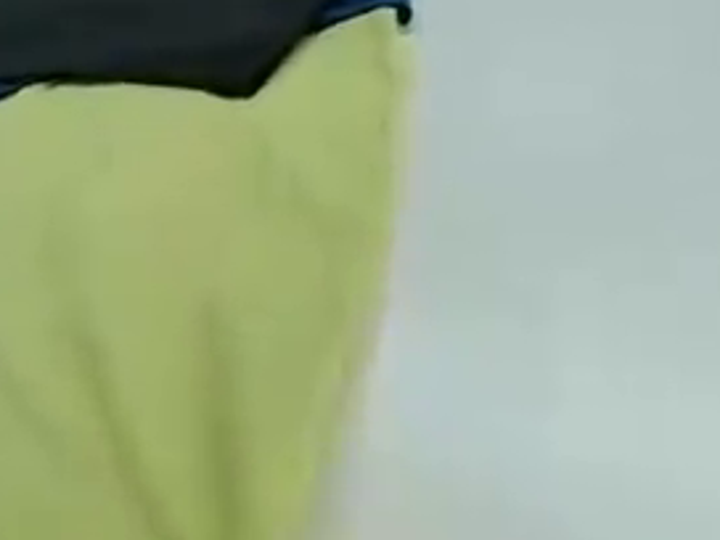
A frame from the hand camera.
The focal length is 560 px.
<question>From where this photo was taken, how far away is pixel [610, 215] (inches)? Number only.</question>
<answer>6.7</answer>
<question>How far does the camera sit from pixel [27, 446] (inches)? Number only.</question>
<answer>6.0</answer>
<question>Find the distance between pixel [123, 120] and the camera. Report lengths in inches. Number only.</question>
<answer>8.7</answer>
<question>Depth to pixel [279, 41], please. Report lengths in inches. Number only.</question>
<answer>8.8</answer>
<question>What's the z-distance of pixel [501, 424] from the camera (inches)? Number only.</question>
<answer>5.6</answer>
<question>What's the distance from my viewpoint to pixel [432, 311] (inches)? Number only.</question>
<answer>6.3</answer>
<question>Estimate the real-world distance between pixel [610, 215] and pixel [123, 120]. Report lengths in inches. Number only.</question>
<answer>7.6</answer>
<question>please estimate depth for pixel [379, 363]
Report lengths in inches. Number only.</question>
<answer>6.1</answer>
